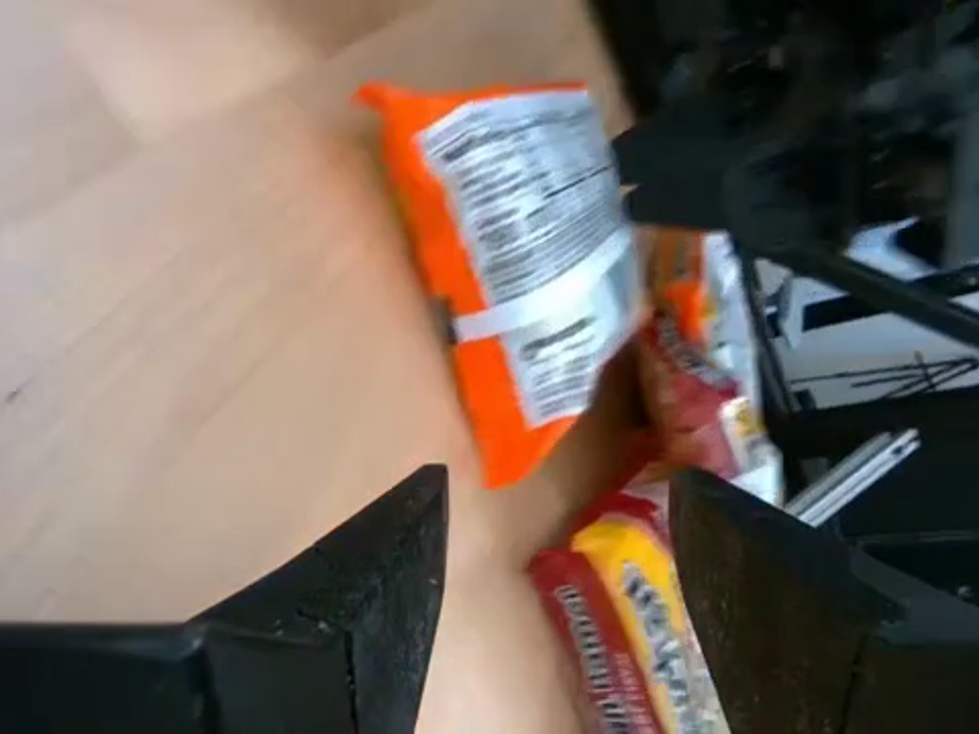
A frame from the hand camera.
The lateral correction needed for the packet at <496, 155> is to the left.
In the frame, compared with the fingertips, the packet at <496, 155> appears higher.
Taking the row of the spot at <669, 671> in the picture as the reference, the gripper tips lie above it.
